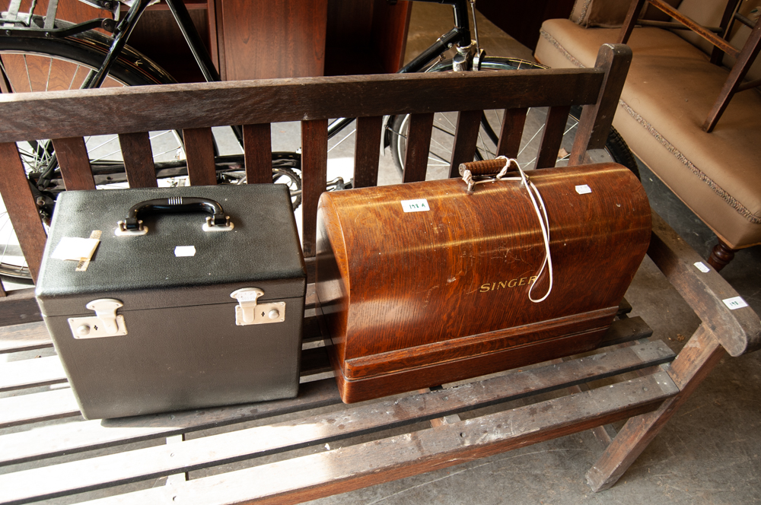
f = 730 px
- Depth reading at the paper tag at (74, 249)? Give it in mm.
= 850
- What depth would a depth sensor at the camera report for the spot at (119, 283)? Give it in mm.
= 822
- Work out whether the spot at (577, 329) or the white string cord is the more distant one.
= spot at (577, 329)
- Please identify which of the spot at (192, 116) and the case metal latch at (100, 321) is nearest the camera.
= case metal latch at (100, 321)
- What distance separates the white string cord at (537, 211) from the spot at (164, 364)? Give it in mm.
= 515
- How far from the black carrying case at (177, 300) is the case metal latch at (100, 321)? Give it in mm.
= 90
